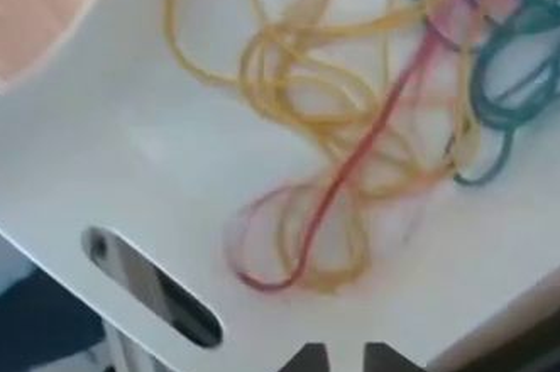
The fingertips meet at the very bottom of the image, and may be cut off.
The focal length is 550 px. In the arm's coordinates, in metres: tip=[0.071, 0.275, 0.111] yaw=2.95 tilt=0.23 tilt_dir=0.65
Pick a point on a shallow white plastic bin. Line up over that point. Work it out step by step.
Shallow white plastic bin: at (115, 147)
Going straight down, the gripper lands at: (369, 163)
Gap right in the picture: about -0.098 m
Gap up in the picture: about 0.004 m
Picture right, in the arm's axes = (cos(yaw), sin(yaw)) = (cos(2.95), sin(2.95)) = (-0.982, 0.190)
Picture up, in the arm's axes = (-sin(yaw), cos(yaw)) = (-0.190, -0.982)
Move = gap right * picture right + gap up * picture up = -0.098 * (-0.982, 0.190) + 0.004 * (-0.190, -0.982) = (0.095, -0.023) m
Goal = tip + move = (0.071, 0.275) + (0.095, -0.023) = (0.166, 0.252) m
Distance to move = sqrt(0.095^2 + (-0.023)^2) = 0.098 m
Lined up before moving (within 0.02 m)? 0.098 >= 0.02, so no
